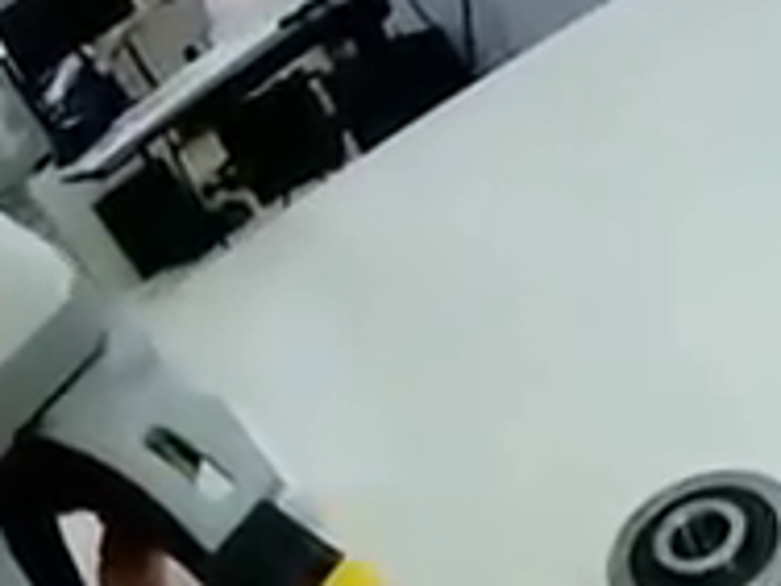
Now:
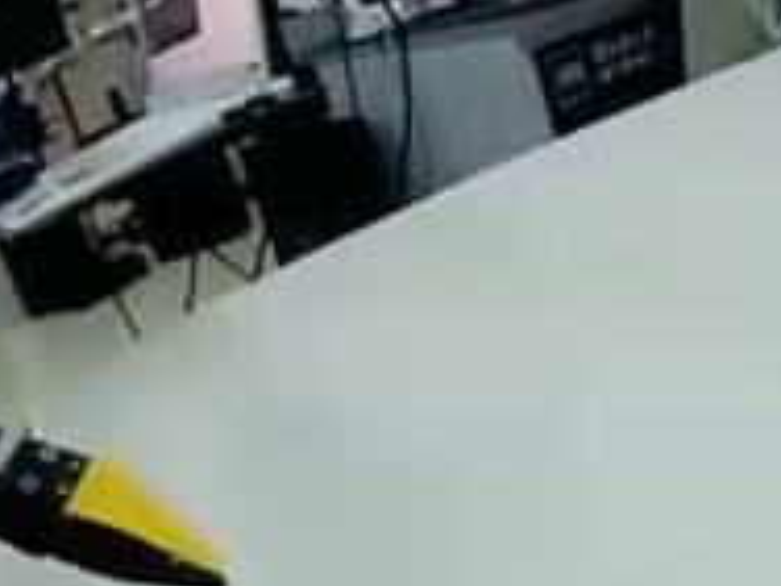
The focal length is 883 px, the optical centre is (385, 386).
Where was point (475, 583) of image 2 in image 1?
[566, 395]
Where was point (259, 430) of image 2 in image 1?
[349, 301]
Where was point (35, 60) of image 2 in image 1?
[102, 30]
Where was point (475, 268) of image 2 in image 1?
[548, 120]
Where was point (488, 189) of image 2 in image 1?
[555, 52]
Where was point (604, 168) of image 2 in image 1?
[666, 13]
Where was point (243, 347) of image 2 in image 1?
[329, 234]
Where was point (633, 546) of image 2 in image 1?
[722, 334]
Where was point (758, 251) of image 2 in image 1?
out of view
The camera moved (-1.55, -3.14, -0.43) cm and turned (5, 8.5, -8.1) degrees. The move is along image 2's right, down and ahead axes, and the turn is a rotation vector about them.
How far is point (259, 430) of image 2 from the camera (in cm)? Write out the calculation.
Same point in image 1: (349, 301)
Lens distortion: small
With the camera's turn undone = (349, 301) rotated by (-5, -8.5, 8.1) degrees = (224, 364)
Shift in y = 364 - 430 = -66 px
Pixels from centre = 364 - 386 = -22 px
Depth = (focal length * move down - pixels from centre * move ahead) / shift = (883 * (-3.14) - (-22) * (-0.43)) / (-66) = (-2772.62 - 9.46) / (-66) = -2782.08 / (-66) = 42.2 cm
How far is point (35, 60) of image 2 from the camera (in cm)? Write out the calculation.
Same point in image 1: (102, 30)
Lens distortion: too large to triangulate
Estimated depth ≈ 340.6 cm
